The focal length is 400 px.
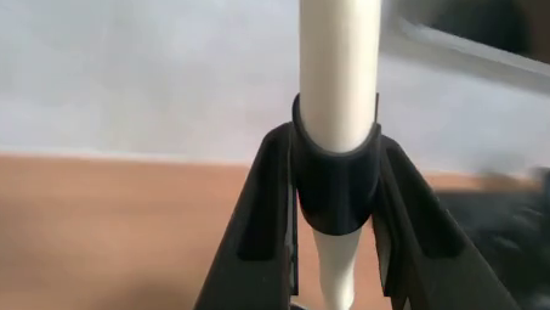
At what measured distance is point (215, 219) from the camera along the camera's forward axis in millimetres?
673

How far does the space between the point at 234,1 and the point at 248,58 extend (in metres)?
0.101

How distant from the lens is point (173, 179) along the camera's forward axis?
2.344 feet

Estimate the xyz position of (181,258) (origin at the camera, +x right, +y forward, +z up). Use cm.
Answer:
(-13.8, 59.0, -15.4)

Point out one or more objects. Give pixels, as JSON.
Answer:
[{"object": "round handle", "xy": [339, 46]}]

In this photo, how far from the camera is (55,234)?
0.553 metres

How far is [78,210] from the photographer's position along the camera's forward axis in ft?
1.950

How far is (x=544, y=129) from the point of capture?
1.114 metres

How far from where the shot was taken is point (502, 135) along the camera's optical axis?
3.485ft

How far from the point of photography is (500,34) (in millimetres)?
672

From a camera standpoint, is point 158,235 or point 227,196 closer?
point 158,235

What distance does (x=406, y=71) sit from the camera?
0.790m

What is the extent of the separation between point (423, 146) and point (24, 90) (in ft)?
2.777

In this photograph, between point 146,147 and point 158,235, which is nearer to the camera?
point 158,235

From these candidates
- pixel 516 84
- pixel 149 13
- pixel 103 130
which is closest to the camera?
pixel 149 13

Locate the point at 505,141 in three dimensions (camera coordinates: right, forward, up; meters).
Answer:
(0.676, 1.095, 0.039)

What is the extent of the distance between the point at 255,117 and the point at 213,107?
3.39 inches
